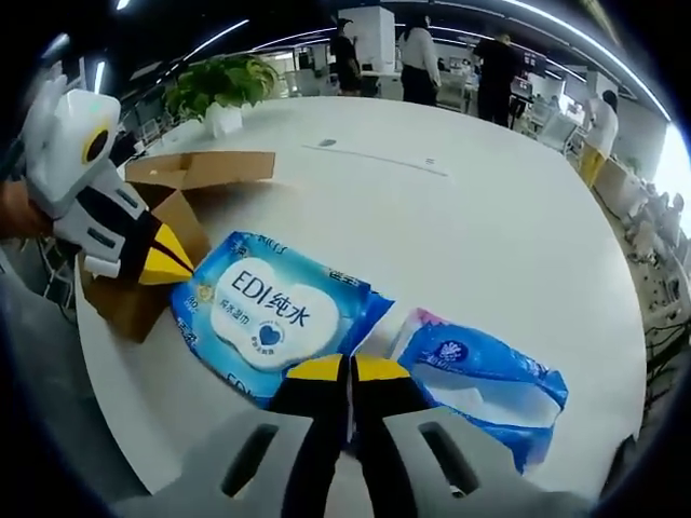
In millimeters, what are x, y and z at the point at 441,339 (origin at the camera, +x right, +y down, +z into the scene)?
(53, 47, 114)

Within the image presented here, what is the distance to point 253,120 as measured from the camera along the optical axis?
693 millimetres

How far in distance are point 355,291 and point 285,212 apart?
0.559 ft

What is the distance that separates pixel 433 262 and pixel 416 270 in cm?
2.1

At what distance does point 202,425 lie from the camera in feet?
0.378

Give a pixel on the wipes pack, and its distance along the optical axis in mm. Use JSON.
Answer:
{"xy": [270, 313], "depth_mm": 151}

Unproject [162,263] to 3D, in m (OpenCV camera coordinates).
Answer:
(-0.138, 0.006, 0.130)

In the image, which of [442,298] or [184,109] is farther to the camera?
[184,109]

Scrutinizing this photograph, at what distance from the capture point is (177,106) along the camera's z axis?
1.475ft

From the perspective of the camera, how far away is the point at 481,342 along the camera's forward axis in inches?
4.25

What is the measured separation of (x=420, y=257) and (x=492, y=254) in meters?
0.089

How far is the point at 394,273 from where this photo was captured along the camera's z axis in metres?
0.207

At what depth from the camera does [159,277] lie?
0.419ft

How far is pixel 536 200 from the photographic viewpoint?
11.26 inches

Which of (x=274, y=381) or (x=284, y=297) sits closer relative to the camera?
(x=274, y=381)

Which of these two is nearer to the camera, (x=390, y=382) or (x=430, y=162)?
(x=390, y=382)

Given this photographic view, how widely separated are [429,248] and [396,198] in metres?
0.094

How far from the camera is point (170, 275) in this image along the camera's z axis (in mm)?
137
